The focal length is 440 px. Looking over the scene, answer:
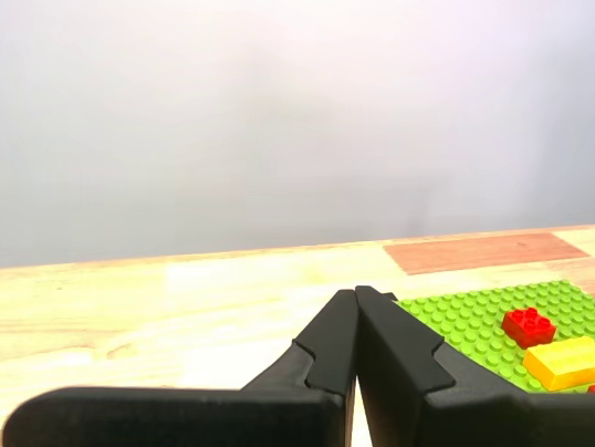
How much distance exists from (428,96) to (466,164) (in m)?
0.236

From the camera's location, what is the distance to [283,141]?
3.340 feet

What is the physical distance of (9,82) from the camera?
82.0 centimetres

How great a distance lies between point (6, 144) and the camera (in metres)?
0.858

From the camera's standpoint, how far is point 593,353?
0.349 m

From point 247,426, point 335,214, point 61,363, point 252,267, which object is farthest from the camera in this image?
point 335,214

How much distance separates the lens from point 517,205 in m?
1.297

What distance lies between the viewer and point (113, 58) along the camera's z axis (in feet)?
2.791

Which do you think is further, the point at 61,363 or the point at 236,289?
the point at 236,289

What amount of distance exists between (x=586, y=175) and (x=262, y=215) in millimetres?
1026

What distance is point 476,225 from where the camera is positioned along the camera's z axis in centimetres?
128.6

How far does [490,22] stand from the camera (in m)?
1.039

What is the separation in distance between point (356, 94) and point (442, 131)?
0.886ft

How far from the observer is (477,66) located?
1.078 m

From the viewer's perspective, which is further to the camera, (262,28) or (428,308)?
(262,28)

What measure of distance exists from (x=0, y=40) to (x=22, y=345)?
683mm

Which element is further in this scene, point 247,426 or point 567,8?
point 567,8

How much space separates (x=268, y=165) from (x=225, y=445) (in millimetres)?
1009

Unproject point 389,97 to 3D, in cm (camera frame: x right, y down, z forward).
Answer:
(22.5, -30.5, 105.0)

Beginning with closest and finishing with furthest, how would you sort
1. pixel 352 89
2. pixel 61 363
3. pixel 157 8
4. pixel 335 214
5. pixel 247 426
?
1. pixel 247 426
2. pixel 61 363
3. pixel 157 8
4. pixel 352 89
5. pixel 335 214

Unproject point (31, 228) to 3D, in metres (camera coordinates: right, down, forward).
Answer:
(-0.560, 0.011, 0.931)

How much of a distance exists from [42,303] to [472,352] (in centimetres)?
39.5

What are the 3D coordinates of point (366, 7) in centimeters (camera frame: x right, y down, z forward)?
(15.2, -47.4, 94.8)
